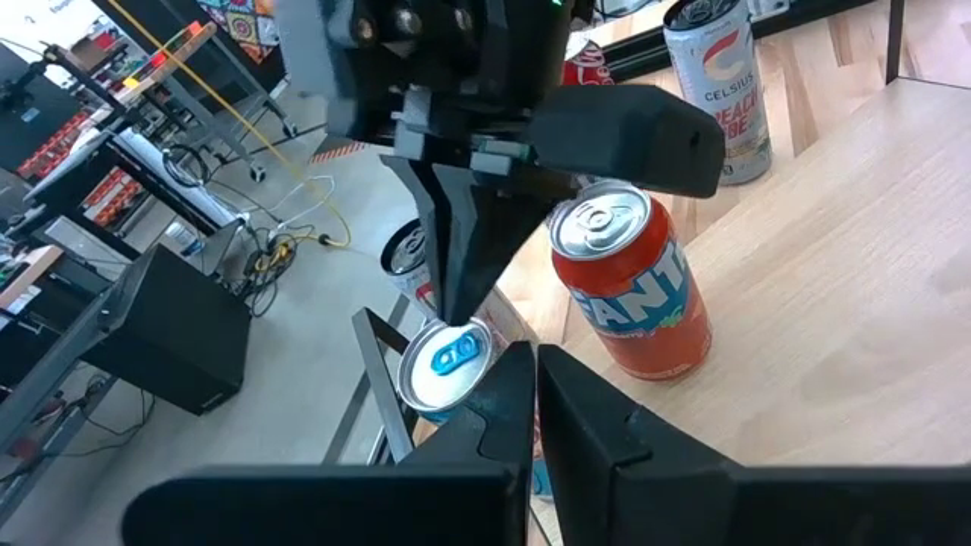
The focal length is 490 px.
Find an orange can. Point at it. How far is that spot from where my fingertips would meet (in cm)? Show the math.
Where the fingertips would meet: pixel (535, 363), depth ≈ 11.0 cm
Orange can: pixel (618, 257), depth ≈ 23.3 cm
Ahead = object depth − fingertip depth = 23.3 − 11.0 = 12.3 cm
Right of the fingertips ≈ 5.1 cm
Down from the fingertips ≈ -2.9 cm
Distance = √(ahead² + right² + down²) = √(12.3² + 5.1² + (-2.9)²) = 13.6 cm
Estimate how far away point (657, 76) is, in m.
0.60
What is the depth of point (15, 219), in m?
2.61
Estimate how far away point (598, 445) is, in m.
0.06
